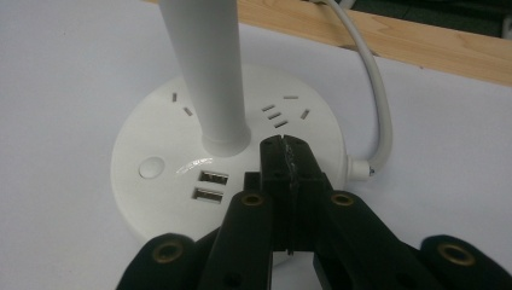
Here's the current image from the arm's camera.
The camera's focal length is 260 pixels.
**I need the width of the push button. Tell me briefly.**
My estimate is 12 mm.

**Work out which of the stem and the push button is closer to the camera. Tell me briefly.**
the stem

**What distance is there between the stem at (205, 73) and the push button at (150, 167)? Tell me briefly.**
Around 60 mm, point to point.

